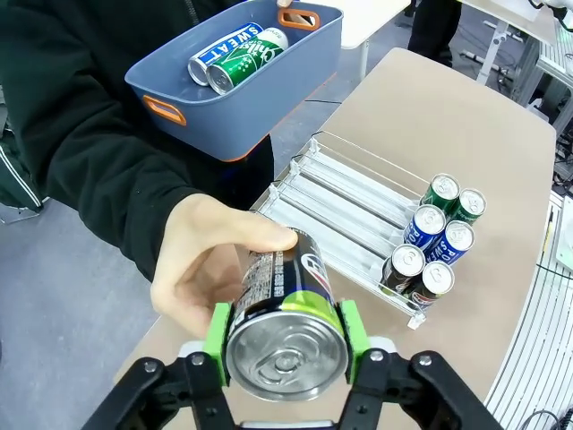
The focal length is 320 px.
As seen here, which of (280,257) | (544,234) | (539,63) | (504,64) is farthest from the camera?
(504,64)

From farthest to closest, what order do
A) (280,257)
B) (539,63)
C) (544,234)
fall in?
1. (539,63)
2. (544,234)
3. (280,257)

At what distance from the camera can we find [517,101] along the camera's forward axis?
1.442m

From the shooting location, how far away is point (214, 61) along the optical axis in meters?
0.403

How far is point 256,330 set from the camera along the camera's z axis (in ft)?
0.373

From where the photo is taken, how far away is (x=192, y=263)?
0.220m

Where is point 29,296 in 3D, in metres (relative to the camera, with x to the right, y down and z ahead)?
(-1.593, 0.490, 1.479)

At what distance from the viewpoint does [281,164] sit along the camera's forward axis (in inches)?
71.62

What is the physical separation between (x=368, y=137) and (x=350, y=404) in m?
0.710

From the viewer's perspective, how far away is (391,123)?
745mm

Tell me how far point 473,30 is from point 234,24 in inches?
132.39

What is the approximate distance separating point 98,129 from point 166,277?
25.2 centimetres

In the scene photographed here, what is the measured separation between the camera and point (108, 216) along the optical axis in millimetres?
301

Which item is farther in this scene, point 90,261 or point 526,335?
point 90,261

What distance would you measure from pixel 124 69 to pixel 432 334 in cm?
66.1

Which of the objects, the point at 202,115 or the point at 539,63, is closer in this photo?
the point at 202,115

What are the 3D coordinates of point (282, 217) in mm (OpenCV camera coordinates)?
(-11, 0, 637)

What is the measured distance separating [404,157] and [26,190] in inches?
77.03

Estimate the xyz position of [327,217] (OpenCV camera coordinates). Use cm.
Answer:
(7.7, 0.0, 63.0)

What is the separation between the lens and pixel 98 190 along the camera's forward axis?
300 mm

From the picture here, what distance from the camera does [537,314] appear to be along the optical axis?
2.014 feet

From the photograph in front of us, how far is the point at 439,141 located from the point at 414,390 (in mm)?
742

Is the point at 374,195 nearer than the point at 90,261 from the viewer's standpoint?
Yes
